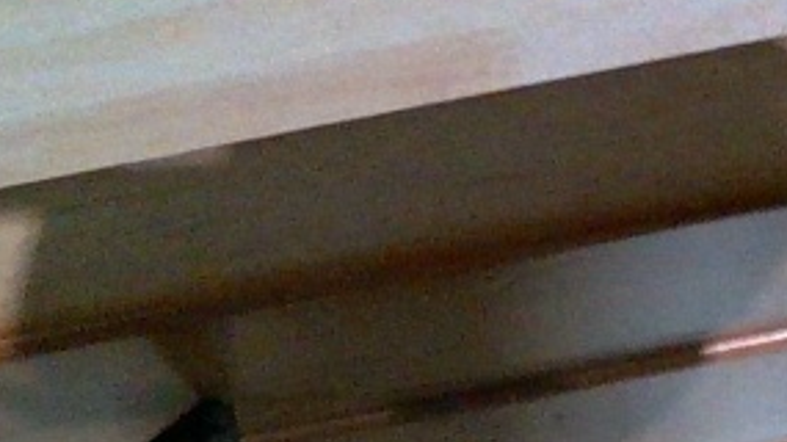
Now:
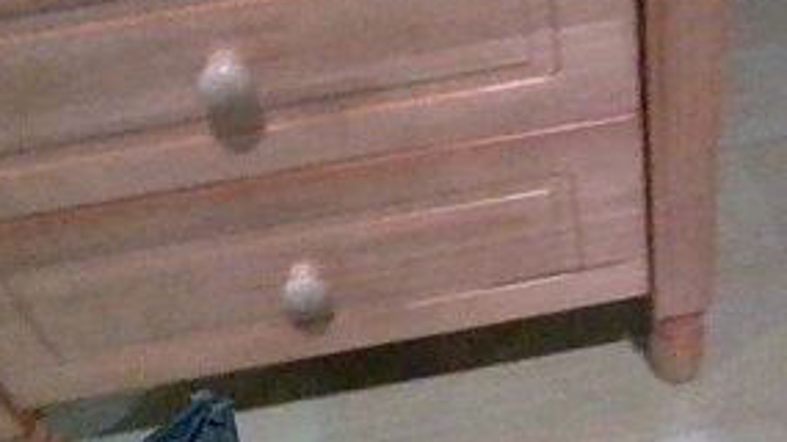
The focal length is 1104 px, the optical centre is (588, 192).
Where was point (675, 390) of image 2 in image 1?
out of view
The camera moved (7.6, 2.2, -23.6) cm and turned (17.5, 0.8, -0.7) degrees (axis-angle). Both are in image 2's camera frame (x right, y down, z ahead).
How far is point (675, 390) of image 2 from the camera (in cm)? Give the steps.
In image 1: out of view, so can't triangulate
Estimated depth ≈ 74.3 cm
